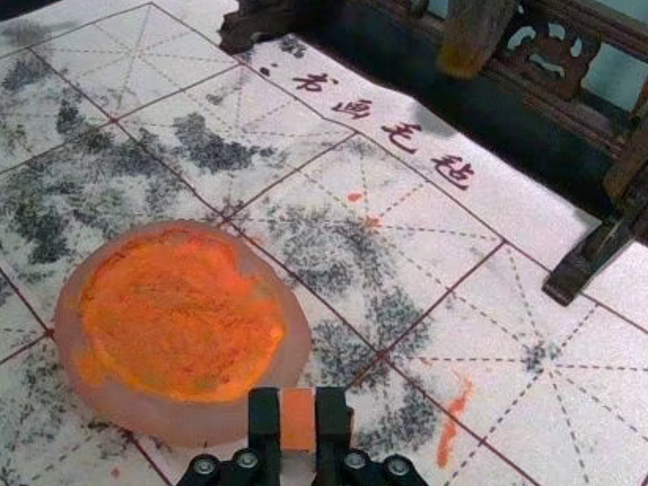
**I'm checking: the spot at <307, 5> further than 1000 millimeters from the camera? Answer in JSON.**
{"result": false}

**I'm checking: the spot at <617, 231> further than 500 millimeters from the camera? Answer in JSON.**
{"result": false}

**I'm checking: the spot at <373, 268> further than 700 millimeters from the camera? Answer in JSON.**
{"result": false}

